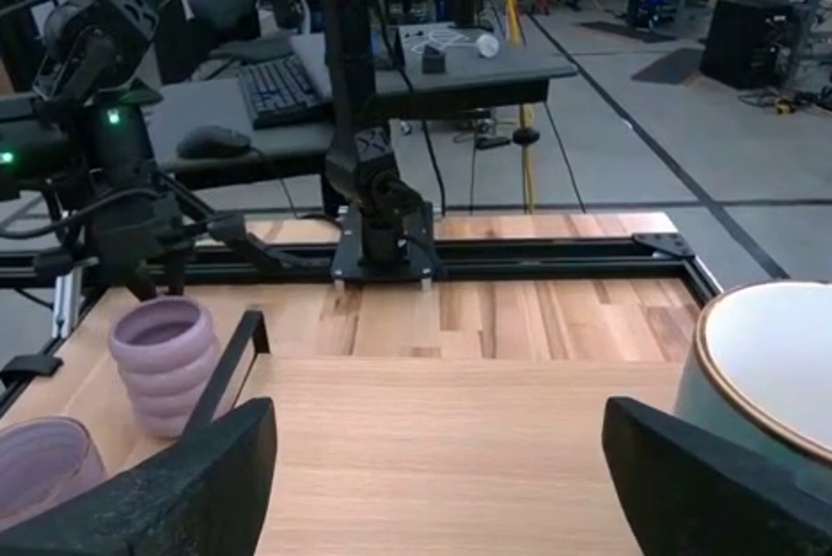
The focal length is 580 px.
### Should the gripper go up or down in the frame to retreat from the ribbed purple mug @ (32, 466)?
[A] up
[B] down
[A] up

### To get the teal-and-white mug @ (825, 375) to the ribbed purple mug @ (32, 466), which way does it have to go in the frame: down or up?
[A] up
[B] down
[B] down

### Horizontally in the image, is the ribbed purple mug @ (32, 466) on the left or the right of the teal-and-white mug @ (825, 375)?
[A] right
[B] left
[B] left

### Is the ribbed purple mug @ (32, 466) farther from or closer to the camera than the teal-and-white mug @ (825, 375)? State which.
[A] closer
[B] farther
[B] farther

